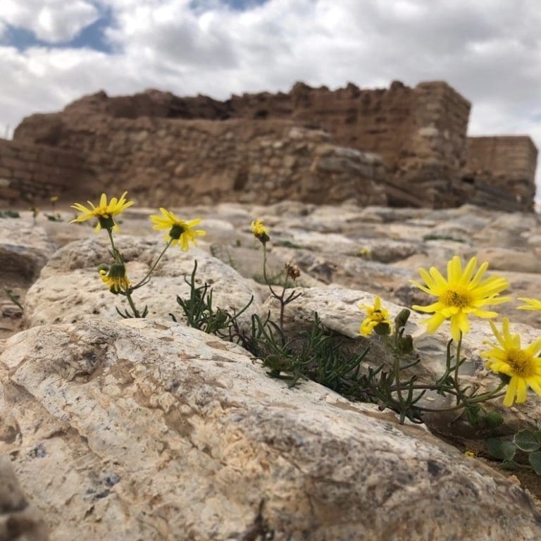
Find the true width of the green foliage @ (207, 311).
3.7 centimetres
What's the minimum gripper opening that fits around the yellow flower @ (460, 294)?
2.7 centimetres
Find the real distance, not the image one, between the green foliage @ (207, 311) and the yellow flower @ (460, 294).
14.6 centimetres
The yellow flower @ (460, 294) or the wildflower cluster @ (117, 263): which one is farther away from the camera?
The wildflower cluster
